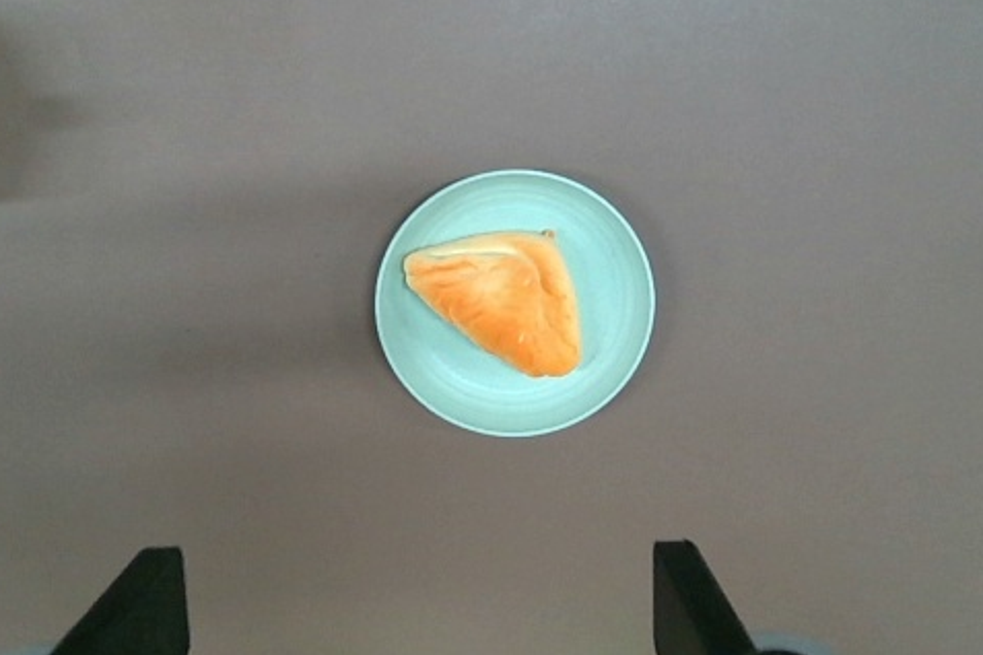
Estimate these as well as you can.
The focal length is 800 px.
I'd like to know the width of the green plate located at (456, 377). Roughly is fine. Maybe 0.20 meters.
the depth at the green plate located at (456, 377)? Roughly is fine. It's about 0.60 meters away.
